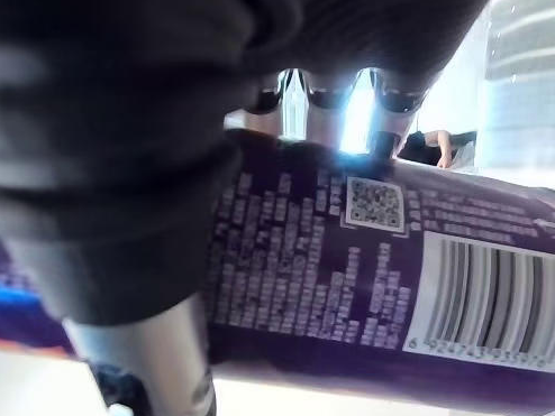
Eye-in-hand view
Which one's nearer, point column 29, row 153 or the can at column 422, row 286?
point column 29, row 153
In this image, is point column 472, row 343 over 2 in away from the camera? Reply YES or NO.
YES
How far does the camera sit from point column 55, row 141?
approx. 0.043 m
